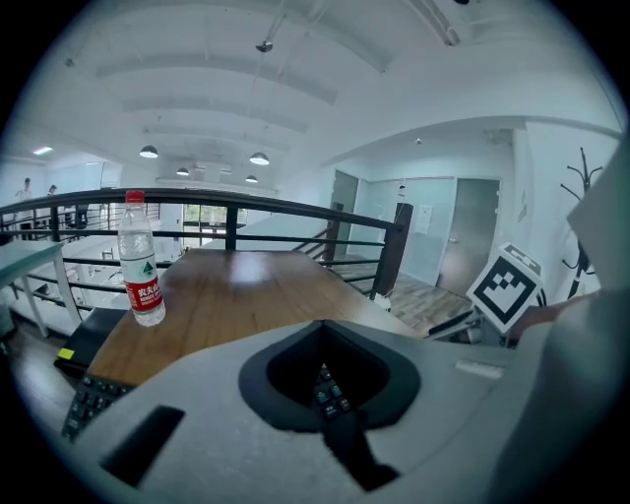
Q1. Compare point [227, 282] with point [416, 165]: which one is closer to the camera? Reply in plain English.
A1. Point [227, 282] is nearer the lens.

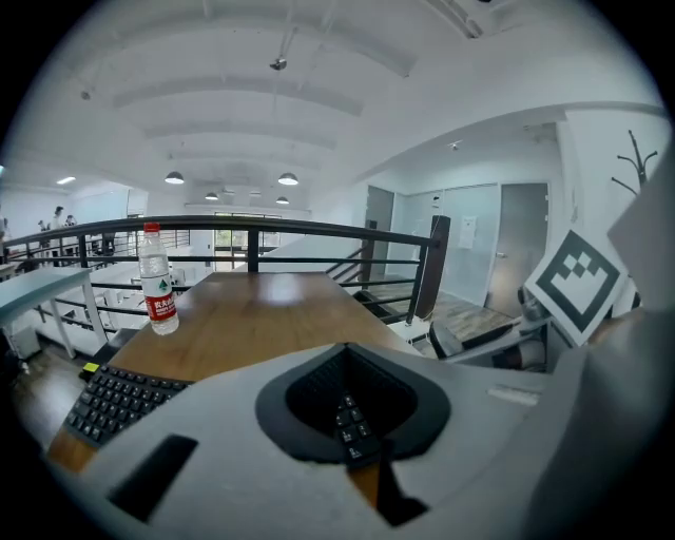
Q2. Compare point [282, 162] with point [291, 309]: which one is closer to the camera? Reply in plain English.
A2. Point [291, 309] is nearer the lens.

